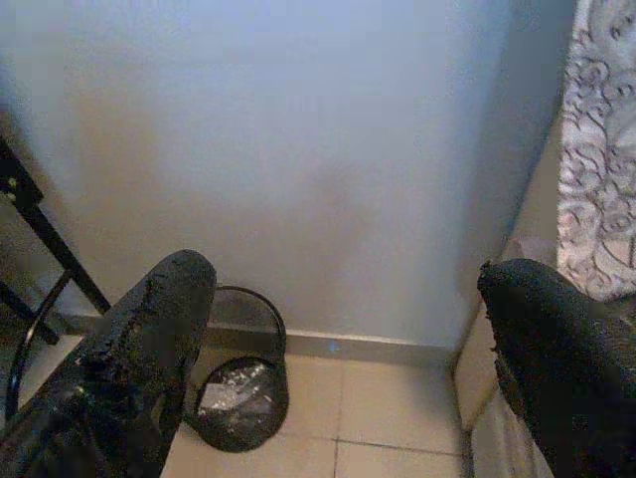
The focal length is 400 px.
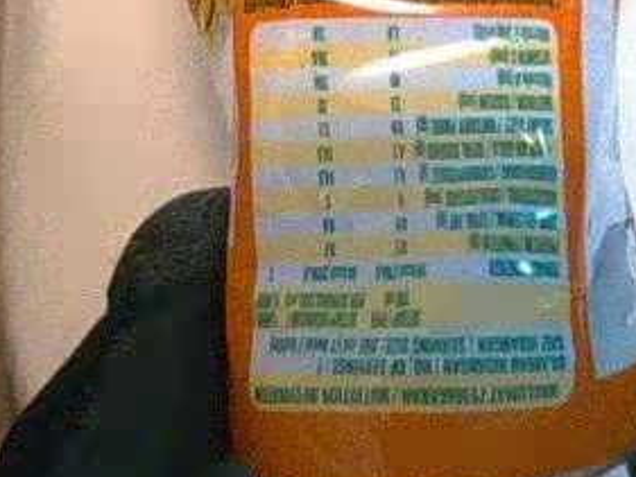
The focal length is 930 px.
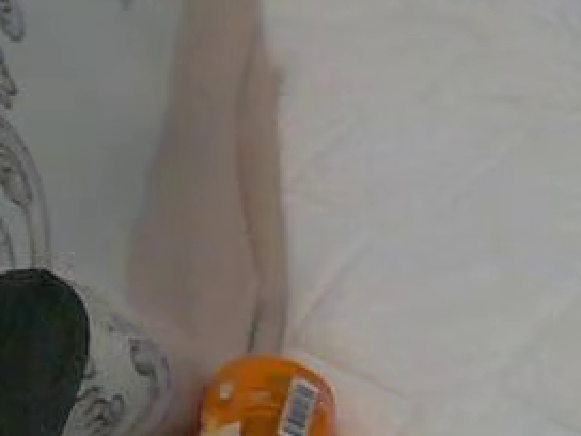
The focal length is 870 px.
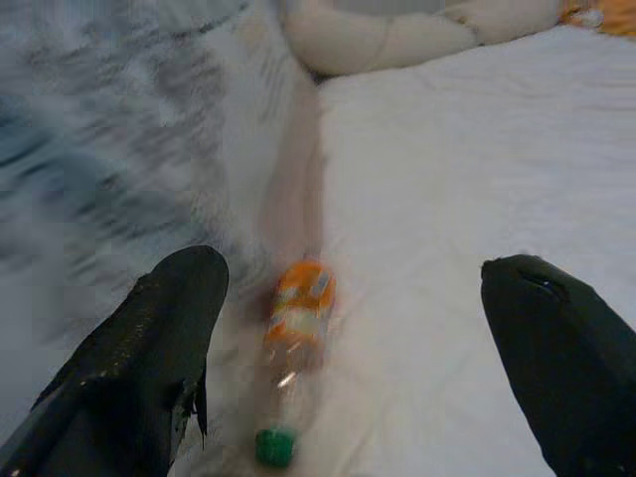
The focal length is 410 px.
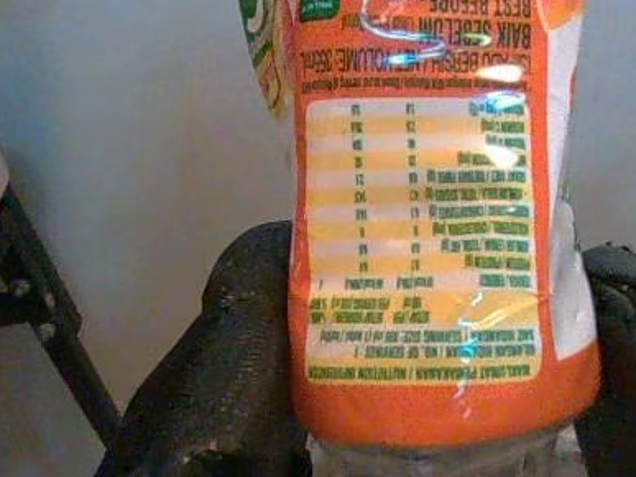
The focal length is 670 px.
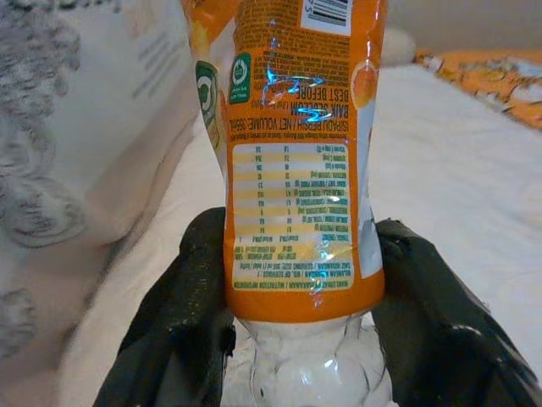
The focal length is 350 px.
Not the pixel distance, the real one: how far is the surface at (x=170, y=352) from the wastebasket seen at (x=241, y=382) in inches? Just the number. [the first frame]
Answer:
31.9
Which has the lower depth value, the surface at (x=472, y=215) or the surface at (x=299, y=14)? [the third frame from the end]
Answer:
surface at (x=472, y=215)
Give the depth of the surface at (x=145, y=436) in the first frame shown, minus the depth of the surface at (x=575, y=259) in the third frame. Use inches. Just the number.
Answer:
-13.6
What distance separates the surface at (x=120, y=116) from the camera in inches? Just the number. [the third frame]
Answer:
16.2
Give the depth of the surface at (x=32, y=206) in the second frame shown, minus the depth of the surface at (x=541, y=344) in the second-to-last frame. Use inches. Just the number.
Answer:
3.0
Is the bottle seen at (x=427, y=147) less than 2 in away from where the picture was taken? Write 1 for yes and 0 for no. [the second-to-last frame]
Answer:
0
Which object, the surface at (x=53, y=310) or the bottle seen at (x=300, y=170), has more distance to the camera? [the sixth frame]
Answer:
surface at (x=53, y=310)
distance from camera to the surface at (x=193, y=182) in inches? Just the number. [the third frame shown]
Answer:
18.7
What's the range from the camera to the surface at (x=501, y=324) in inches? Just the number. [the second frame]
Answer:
2.6
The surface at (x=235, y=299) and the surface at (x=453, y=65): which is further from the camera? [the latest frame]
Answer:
surface at (x=453, y=65)
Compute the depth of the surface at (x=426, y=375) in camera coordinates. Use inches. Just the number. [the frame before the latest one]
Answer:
2.5
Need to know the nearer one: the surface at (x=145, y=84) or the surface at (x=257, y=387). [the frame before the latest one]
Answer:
surface at (x=257, y=387)
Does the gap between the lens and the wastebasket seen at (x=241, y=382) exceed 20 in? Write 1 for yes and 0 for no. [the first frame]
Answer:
1
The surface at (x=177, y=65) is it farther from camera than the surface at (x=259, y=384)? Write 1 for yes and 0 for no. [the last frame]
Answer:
1
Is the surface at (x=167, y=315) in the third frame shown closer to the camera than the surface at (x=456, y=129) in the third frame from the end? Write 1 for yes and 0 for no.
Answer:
1
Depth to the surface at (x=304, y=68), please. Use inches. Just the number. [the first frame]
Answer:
19.0
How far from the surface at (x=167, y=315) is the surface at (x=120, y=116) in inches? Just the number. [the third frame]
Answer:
4.1
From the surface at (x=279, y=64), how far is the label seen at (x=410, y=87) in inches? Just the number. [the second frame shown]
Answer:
0.4
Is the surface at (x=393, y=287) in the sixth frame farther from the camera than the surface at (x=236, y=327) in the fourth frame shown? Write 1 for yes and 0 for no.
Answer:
0
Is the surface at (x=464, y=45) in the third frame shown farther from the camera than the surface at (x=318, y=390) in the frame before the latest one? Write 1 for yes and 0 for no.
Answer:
1
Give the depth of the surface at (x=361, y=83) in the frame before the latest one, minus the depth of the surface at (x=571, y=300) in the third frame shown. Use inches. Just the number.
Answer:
-12.7
